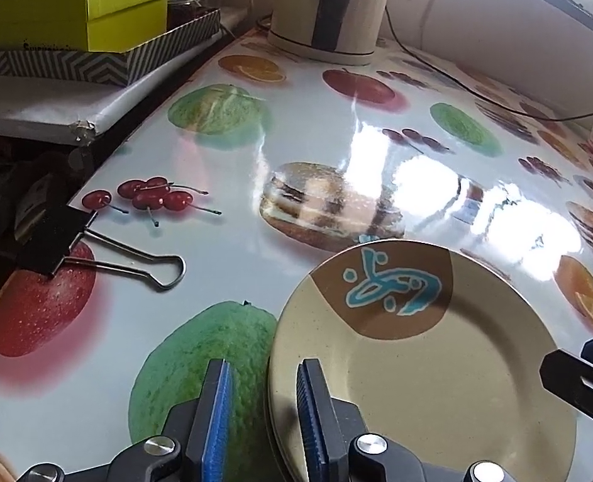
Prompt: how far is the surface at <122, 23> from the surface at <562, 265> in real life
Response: 0.473 m

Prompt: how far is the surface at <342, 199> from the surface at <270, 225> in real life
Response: 0.058 m

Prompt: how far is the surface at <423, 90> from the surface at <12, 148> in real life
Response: 0.666 m

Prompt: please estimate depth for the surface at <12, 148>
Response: 0.537 m

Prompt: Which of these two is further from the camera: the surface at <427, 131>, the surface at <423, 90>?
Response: The surface at <423, 90>

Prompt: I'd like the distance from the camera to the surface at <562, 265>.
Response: 0.264 m

